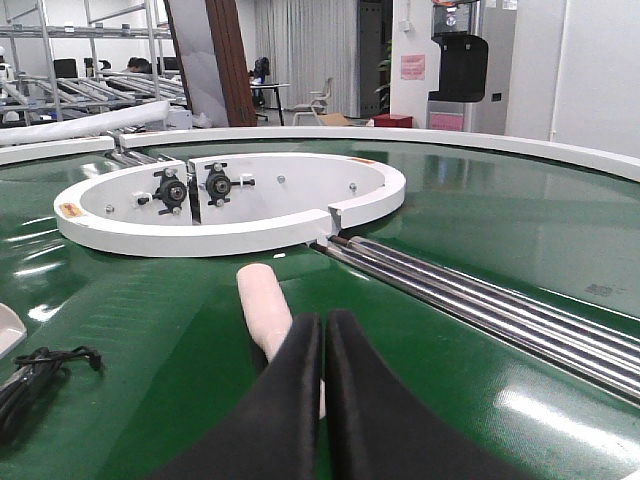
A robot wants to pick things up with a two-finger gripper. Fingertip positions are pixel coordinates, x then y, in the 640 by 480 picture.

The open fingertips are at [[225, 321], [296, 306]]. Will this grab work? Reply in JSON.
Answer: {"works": true}

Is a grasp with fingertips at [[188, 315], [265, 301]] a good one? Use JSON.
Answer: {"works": false, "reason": "finger_hits_object"}

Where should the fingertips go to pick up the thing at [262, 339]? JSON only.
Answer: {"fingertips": [[232, 330], [297, 321]]}

